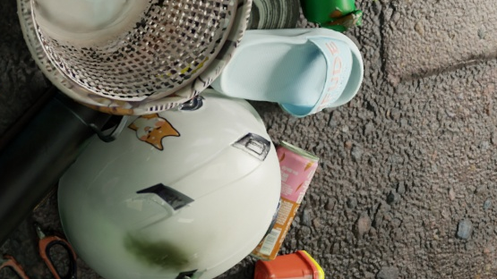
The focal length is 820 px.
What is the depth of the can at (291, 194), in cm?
105.1
